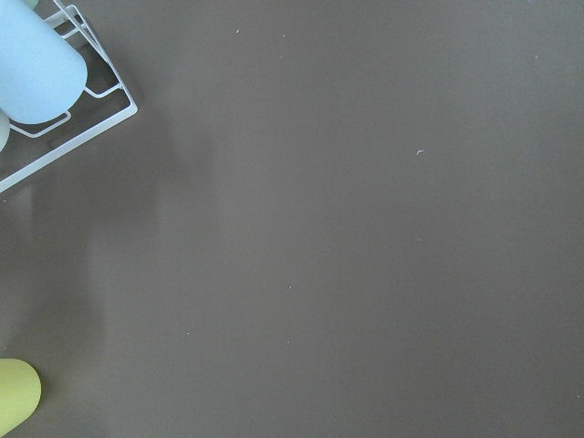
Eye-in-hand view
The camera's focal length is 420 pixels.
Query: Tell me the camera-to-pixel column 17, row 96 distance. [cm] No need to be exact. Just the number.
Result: 30
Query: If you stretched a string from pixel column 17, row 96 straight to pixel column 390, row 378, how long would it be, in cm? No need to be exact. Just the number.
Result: 37
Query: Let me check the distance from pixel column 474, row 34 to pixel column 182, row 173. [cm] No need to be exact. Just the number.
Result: 32
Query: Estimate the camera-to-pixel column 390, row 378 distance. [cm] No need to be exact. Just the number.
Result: 37
